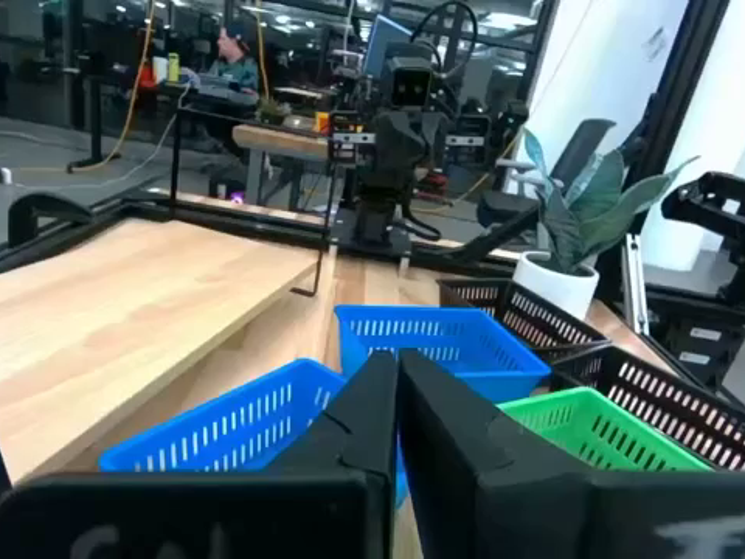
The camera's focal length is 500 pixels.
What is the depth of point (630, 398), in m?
0.479
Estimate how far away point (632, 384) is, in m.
0.478
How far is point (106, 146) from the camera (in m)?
3.928
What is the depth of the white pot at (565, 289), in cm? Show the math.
True size ≈ 10.3 cm
Edge pixels: (519, 260), (592, 296)
Size in the image = √((592 - 519)² + (296 - 260)²) = 81 px
Depth = focal length · true size / size in the image = 500 · 10.3 / 81 = 63.6 cm
